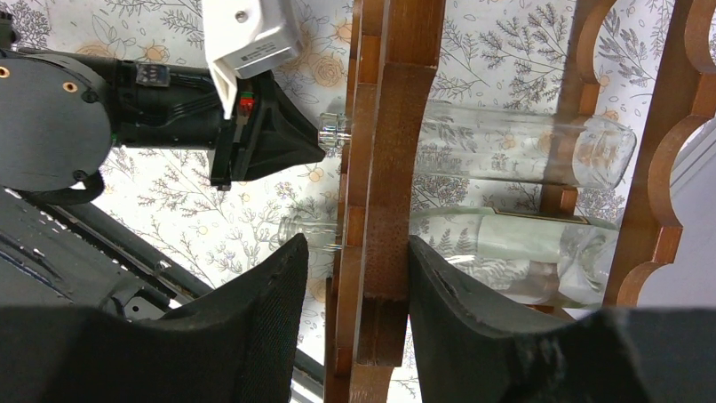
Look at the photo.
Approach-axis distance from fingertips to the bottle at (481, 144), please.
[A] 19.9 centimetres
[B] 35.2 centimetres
A
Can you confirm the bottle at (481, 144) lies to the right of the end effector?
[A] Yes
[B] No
A
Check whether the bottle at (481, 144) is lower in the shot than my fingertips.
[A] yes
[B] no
B
